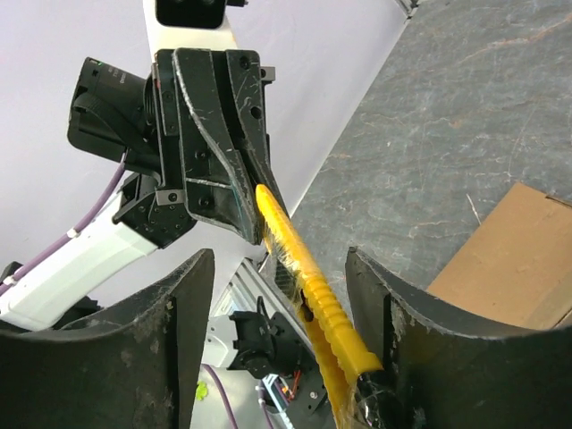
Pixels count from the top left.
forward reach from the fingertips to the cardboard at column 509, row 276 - 10.8 cm.
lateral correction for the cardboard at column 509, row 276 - Right.
